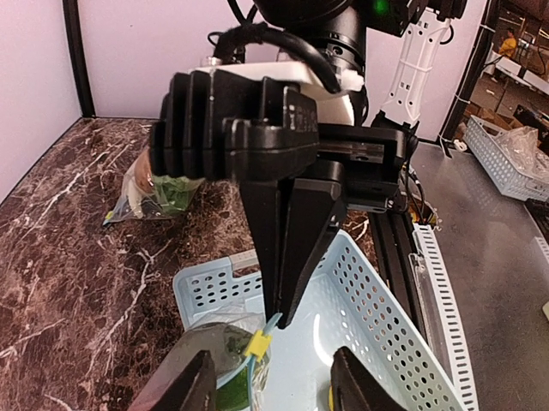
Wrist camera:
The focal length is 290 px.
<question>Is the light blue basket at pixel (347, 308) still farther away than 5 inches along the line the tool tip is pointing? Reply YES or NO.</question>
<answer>YES</answer>
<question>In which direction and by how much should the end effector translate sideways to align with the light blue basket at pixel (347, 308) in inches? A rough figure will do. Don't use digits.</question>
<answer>Right by four inches</answer>
